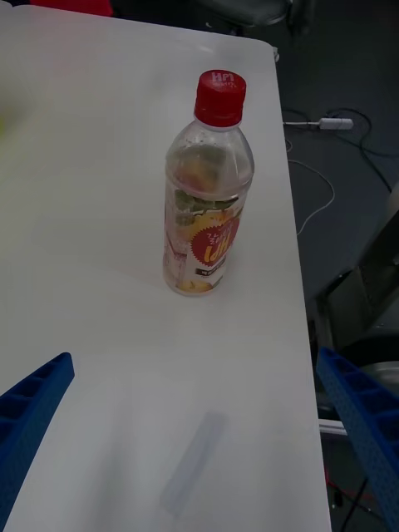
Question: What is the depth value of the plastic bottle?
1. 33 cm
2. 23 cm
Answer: 2. 23 cm

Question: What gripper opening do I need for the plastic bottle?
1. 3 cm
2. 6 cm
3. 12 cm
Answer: 2. 6 cm

